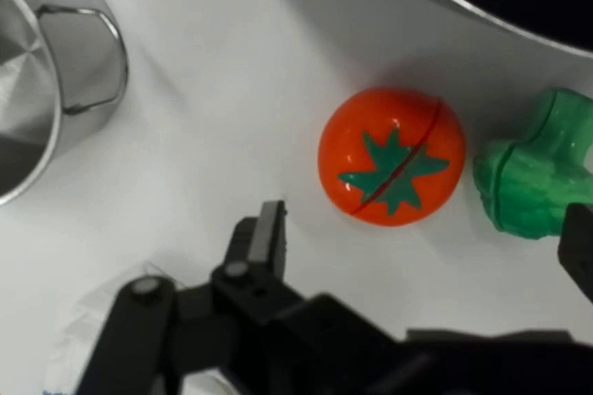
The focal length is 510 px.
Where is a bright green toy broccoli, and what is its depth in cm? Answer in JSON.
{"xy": [539, 177], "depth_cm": 18.9}
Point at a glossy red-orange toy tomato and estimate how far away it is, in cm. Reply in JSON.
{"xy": [392, 158], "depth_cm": 18.9}
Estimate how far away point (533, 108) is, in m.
0.217
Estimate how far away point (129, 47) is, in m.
0.226
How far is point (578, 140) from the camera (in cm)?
19.6
